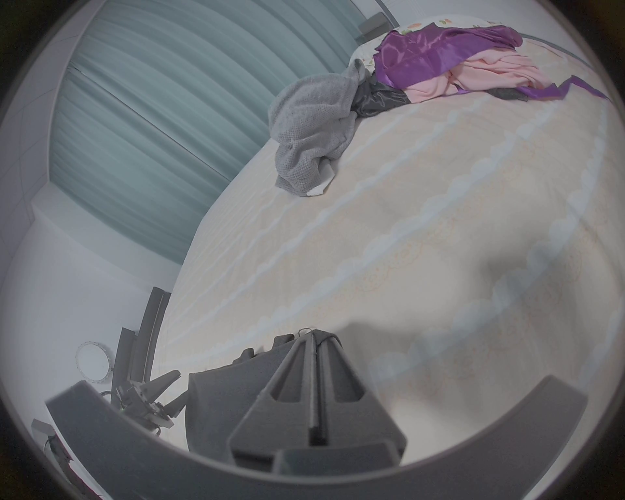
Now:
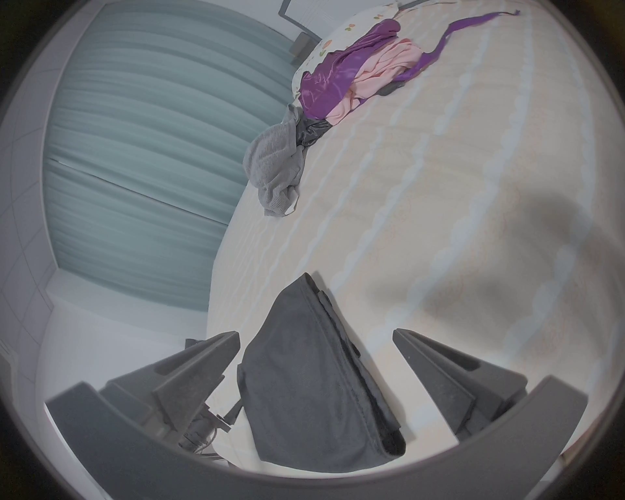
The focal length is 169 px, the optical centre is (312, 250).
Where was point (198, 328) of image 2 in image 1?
[169, 281]
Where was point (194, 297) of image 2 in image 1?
[174, 248]
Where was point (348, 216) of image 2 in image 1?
[442, 250]
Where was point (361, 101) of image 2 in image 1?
[461, 90]
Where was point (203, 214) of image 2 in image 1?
[207, 164]
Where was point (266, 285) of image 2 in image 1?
[248, 287]
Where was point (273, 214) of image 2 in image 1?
[288, 188]
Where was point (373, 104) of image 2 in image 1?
[483, 100]
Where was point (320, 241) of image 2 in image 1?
[367, 269]
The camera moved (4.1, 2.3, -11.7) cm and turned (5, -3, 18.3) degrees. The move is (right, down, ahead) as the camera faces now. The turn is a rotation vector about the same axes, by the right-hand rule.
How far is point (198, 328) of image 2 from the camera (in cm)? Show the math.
In image 1: (169, 281)
Lens distortion: too large to triangulate
Depth ≈ 203.4 cm
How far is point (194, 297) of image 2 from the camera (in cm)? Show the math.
In image 1: (174, 248)
Lens distortion: too large to triangulate
Depth ≈ 202.7 cm
